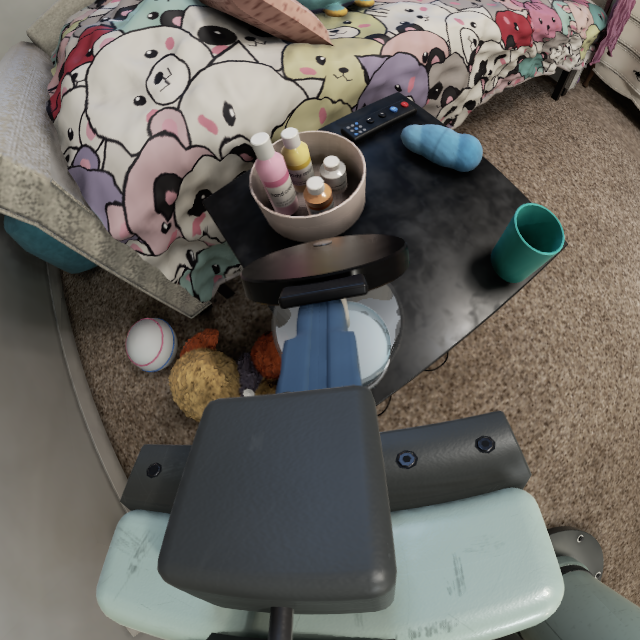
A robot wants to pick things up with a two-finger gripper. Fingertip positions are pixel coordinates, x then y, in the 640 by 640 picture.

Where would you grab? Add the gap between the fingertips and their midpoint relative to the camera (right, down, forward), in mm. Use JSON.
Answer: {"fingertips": [[504, 215], [554, 264]], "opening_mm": 90, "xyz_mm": [265, -101, 348]}

